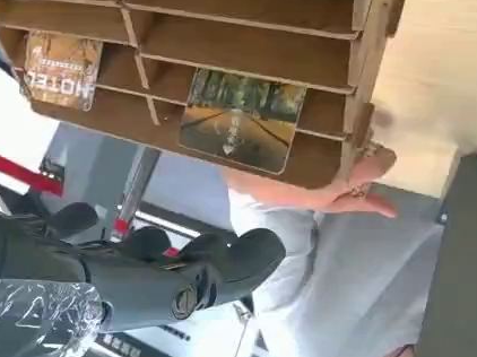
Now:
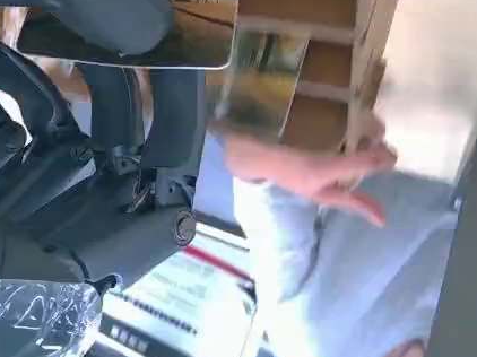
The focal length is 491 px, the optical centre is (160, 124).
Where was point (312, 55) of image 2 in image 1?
[309, 102]
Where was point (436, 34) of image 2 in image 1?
[423, 67]
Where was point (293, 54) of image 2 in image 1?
[293, 100]
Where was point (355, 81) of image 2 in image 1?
[347, 128]
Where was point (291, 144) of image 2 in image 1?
[288, 180]
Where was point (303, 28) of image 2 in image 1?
[300, 82]
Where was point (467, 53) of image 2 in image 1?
[452, 84]
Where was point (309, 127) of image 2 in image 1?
[306, 164]
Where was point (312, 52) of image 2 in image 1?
[310, 99]
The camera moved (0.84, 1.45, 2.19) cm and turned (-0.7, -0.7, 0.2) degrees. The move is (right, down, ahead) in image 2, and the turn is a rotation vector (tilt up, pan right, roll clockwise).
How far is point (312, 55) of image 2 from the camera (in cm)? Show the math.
In image 1: (309, 102)
Lens distortion: small
Corrected for the turn = (309, 102) rotated by (0.7, 0.7, -0.2) degrees = (316, 95)
Disparity in y = 95 - 55 = 40 px
Pixels from centre = 95 - 124 = -29 px
Depth = (focal length × move down - pixels from centre × move ahead) / disparity = (491 × 1.45 - (-29) × 2.19) / 40 = (711.95 - (-63.51)) / 40 = 775.46 / 40 = 19.4 cm
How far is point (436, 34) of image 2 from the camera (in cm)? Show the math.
In image 1: (423, 67)
Lens distortion: small
Corrected for the turn = (423, 67) rotated by (0.7, 0.7, -0.2) degrees = (431, 60)
Disparity in y = 60 - 34 = 26 px
Pixels from centre = 60 - 124 = -64 px
Depth = (focal length × move down - pixels from centre × move ahead) / disparity = (491 × 1.45 - (-64) × 2.19) / 26 = (711.95 - (-140.16)) / 26 = 852.11 / 26 = 32.8 cm
